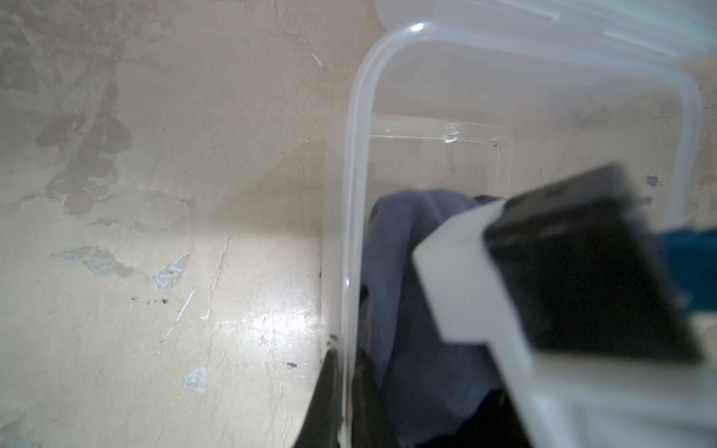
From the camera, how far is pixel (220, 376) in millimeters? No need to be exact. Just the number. 173
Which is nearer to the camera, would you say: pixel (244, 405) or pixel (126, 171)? pixel (126, 171)
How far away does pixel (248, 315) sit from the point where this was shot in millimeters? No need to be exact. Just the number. 171
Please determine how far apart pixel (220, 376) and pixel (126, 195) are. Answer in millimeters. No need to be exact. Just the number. 126
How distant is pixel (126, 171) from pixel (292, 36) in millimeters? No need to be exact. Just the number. 128
